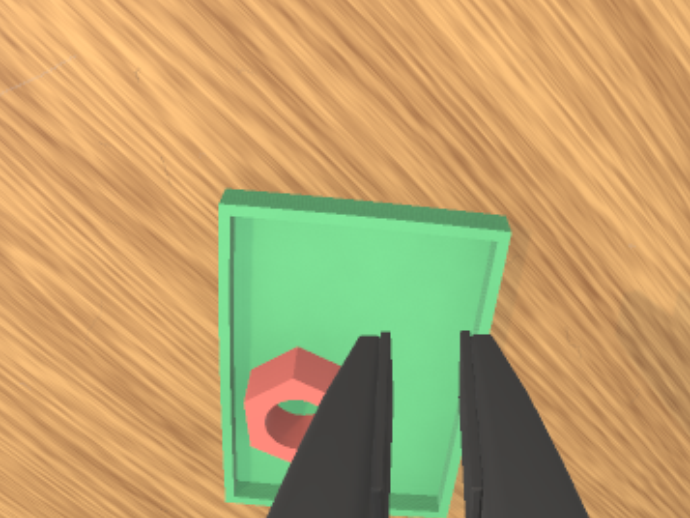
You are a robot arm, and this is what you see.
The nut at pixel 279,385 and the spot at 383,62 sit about 5 inches from each other.
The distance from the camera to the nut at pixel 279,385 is 11 inches.
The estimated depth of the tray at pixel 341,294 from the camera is 11 inches.
